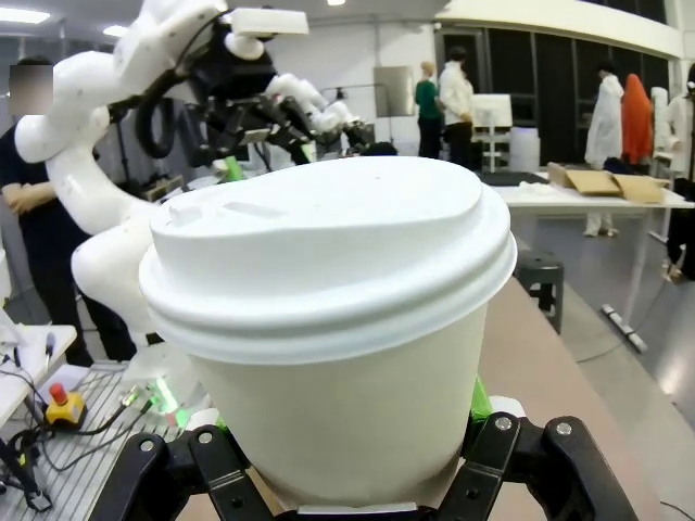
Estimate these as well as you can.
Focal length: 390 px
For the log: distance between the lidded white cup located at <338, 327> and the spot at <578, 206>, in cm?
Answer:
approximately 164.9 cm
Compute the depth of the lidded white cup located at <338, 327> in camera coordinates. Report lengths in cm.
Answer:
approximately 6.2 cm
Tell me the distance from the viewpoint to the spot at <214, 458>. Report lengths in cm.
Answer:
approximately 9.1 cm
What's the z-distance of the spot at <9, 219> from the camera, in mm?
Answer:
approximately 2402 mm
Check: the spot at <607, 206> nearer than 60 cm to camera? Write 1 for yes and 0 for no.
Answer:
0
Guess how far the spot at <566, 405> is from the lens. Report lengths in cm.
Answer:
approximately 48.9 cm
